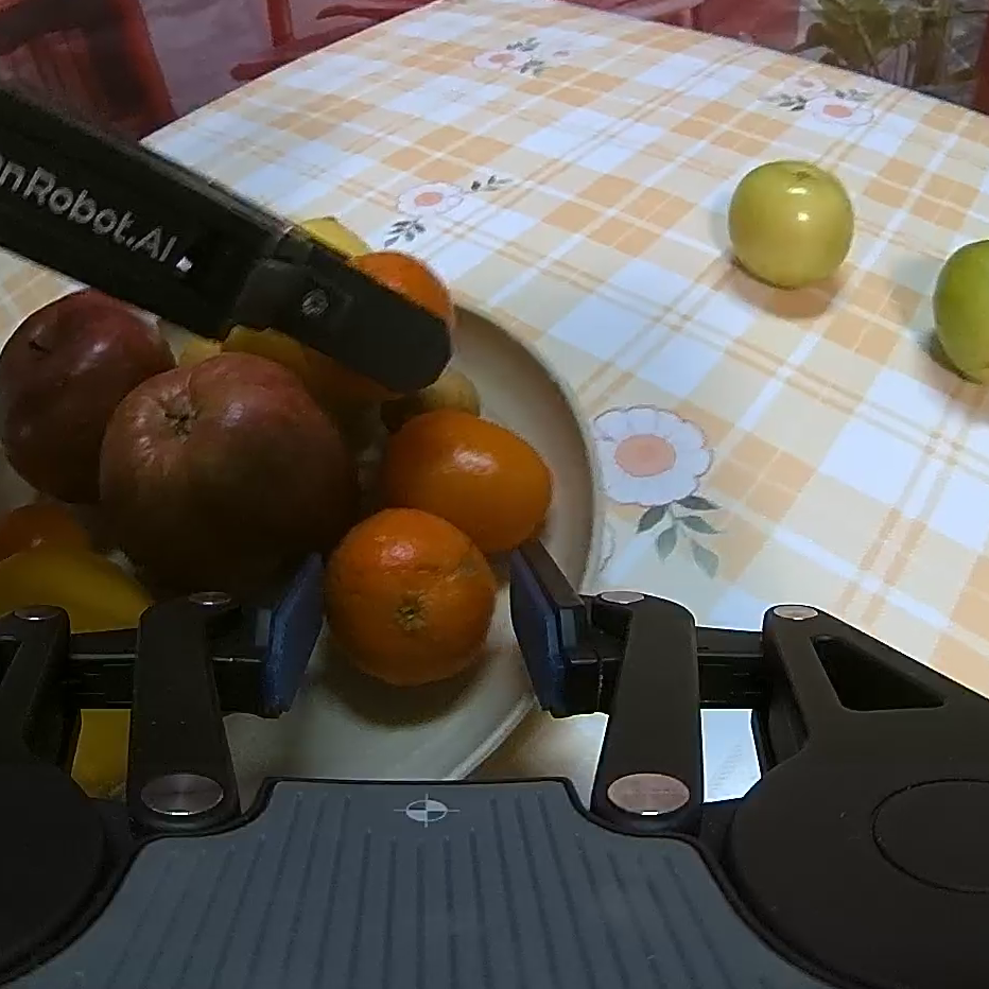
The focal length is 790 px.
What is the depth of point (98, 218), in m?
0.096
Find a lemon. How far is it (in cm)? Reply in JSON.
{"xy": [49, 575], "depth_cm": 15.7}
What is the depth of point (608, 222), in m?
0.317
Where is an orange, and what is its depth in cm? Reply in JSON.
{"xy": [409, 590], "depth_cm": 13.6}
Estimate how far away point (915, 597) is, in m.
0.169
